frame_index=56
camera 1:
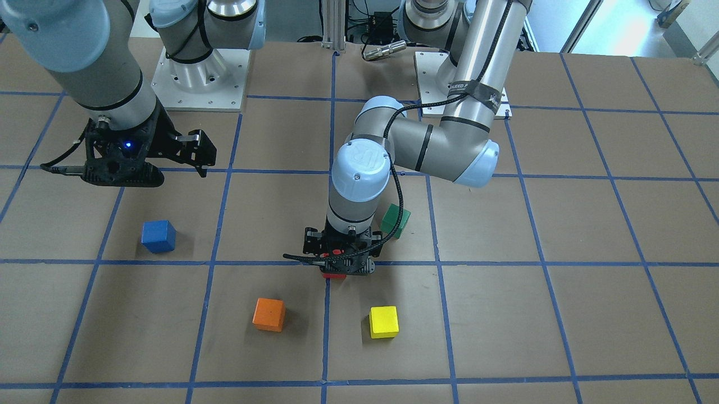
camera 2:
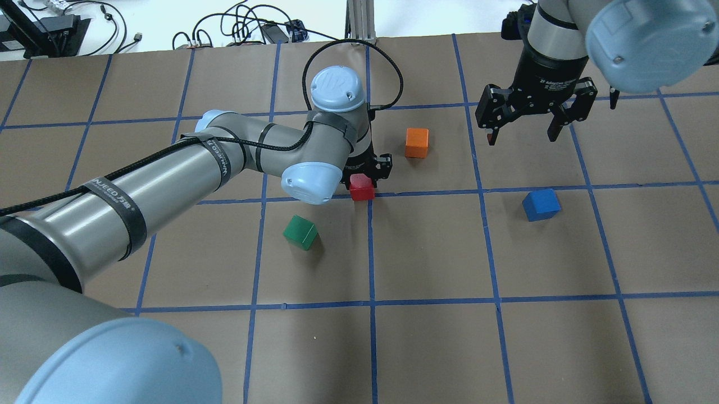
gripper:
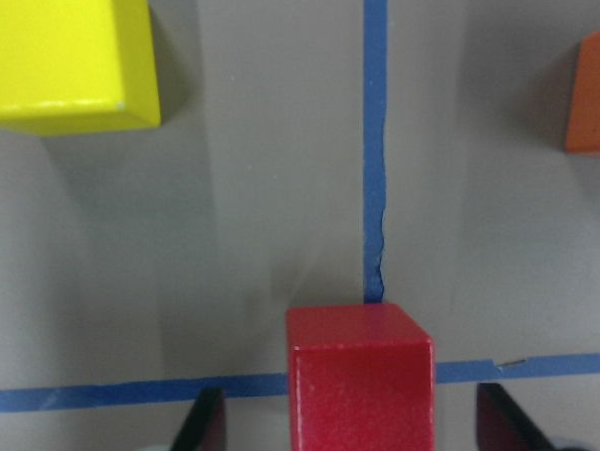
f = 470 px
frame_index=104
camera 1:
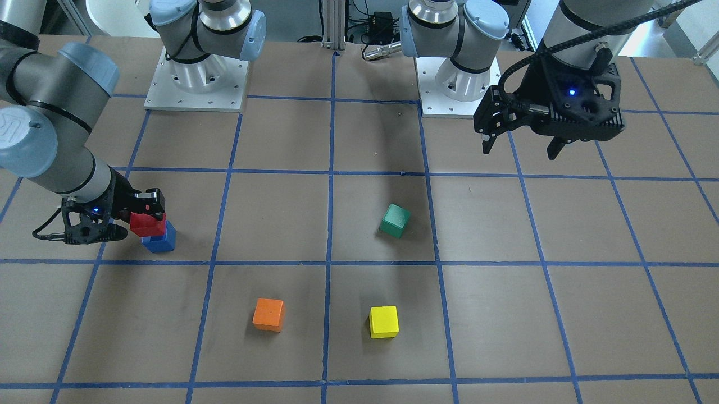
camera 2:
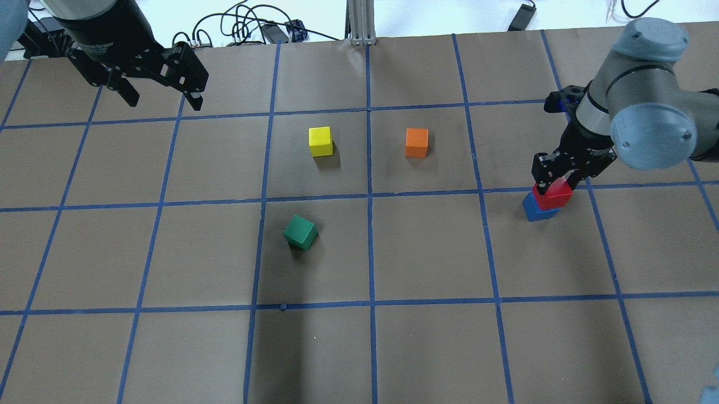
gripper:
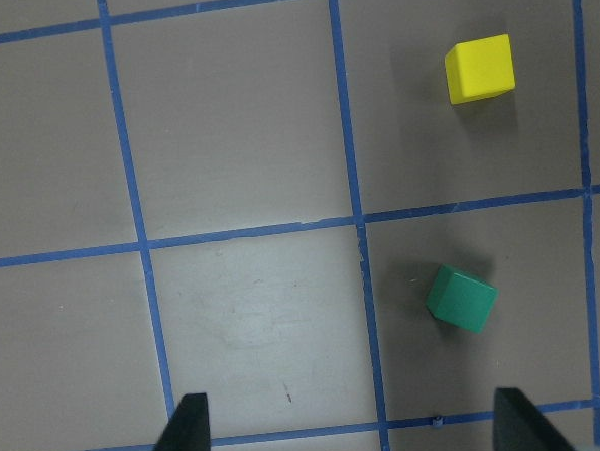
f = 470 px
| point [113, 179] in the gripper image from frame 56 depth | 19.0 cm |
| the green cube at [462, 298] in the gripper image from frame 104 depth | 45.7 cm |
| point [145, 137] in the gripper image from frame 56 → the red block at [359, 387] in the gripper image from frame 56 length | 12.5 cm |
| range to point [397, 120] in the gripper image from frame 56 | 19.4 cm |
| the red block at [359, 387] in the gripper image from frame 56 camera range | 15.7 cm |
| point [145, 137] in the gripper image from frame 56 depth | 18.9 cm |
